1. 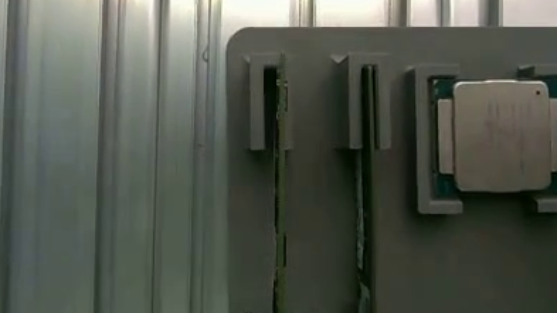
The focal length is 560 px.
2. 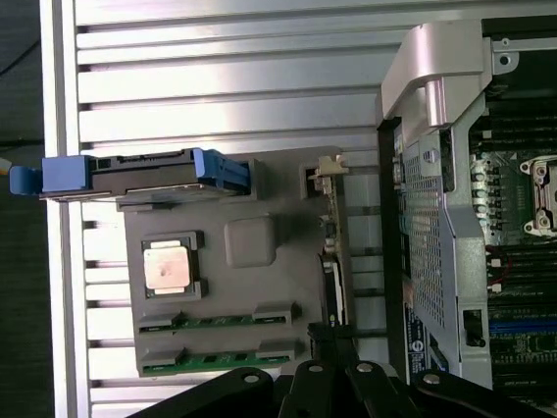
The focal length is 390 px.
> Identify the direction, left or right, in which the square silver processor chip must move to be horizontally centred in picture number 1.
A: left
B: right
A: left
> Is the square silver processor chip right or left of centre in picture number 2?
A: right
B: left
B: left
